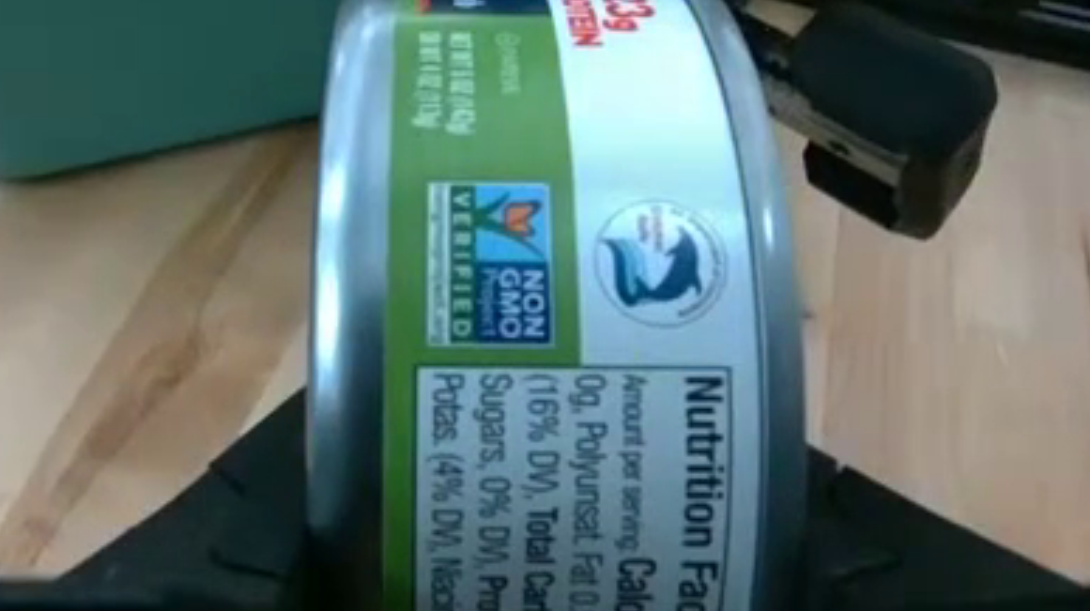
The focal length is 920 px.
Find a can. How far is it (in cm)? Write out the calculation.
Location: (556, 336)
Opposite edges: (309, 352), (797, 348)
Size in pixels = √((797 - 309)² + (352 - 348)²) = 488 px
Real size ≈ 3.3 cm
Depth = focal length × real size / size in pixels = 920 × 3.3 / 488 = 6.2 cm
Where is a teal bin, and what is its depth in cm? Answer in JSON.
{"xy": [99, 32], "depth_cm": 30.3}
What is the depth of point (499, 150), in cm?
6.7
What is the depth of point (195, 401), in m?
0.294
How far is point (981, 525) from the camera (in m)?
0.276
